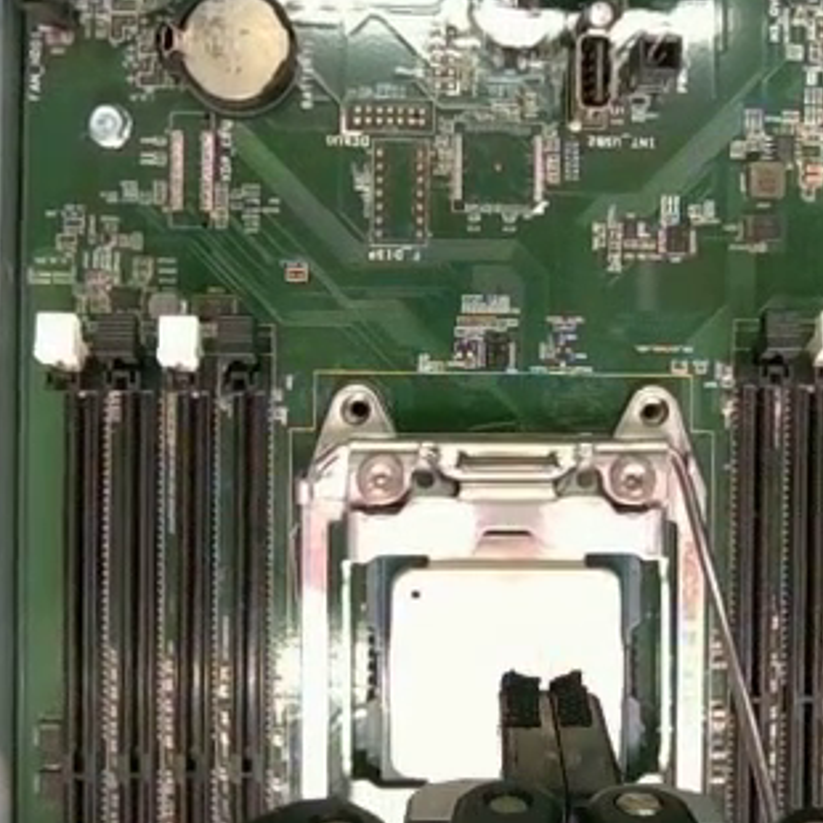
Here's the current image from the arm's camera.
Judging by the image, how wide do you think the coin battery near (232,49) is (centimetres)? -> Roughly 2.4 centimetres.
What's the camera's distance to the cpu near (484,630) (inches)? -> 7.6 inches or so.
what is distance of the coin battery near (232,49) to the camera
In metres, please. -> About 0.192 metres from the camera.
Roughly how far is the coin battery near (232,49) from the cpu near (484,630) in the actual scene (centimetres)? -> Somewhere around 11.6 centimetres.
